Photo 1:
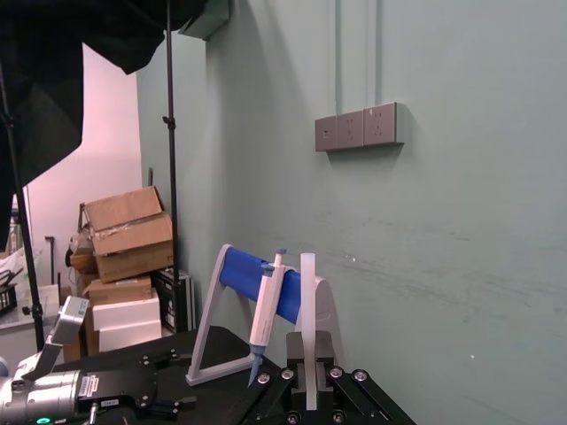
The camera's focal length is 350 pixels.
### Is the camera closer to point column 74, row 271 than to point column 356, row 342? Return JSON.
{"value": false}

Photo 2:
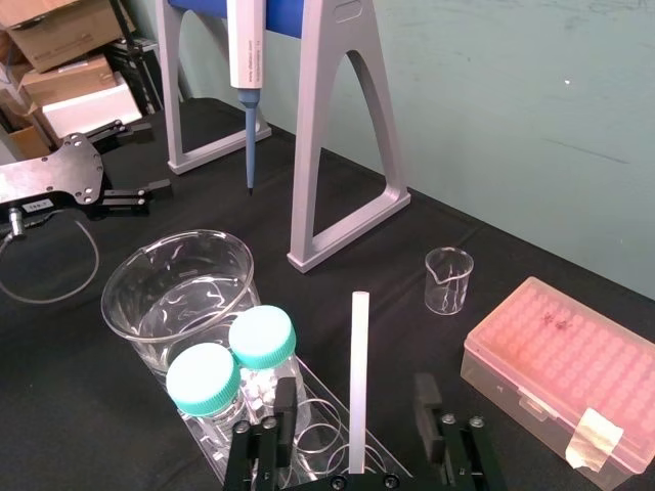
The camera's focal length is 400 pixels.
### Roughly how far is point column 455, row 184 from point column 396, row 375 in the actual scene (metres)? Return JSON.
{"value_m": 0.56}

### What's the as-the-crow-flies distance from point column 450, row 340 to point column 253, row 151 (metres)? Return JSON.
{"value_m": 0.26}

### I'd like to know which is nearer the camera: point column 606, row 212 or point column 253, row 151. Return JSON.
{"value": "point column 253, row 151"}

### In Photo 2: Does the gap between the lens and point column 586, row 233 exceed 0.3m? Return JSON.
{"value": true}

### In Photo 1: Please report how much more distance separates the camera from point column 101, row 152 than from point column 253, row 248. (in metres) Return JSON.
{"value_m": 1.06}

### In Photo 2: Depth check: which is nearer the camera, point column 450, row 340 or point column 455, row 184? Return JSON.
{"value": "point column 450, row 340"}

